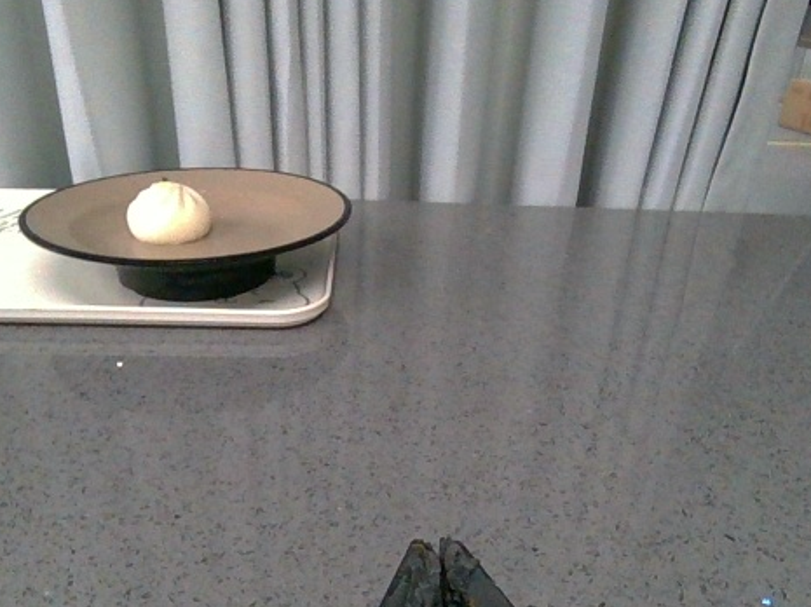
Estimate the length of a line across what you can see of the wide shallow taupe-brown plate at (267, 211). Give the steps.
Actual span ≈ 21.9 cm
Opposite edges: (20, 226), (349, 209)
Span in the image = sqrt((349 - 20)^2 + (226 - 209)^2) = 329 px
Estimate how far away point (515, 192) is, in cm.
72.0
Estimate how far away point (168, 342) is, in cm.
41.7
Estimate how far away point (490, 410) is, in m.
0.363
